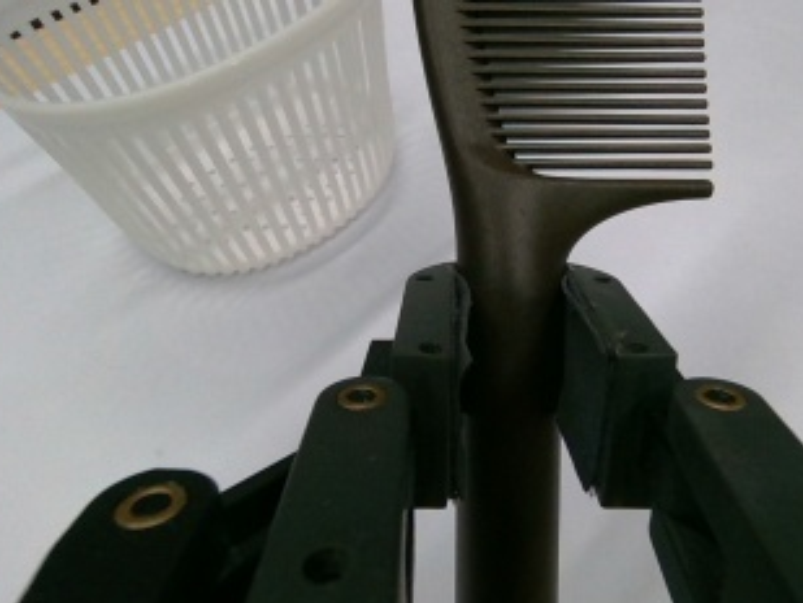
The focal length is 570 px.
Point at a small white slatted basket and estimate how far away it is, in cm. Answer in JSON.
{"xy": [203, 105], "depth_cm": 16.0}
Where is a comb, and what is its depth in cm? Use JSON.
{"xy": [567, 89], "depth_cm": 9.9}
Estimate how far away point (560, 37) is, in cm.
9.9
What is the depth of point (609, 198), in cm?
9.7
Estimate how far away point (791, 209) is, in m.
0.250
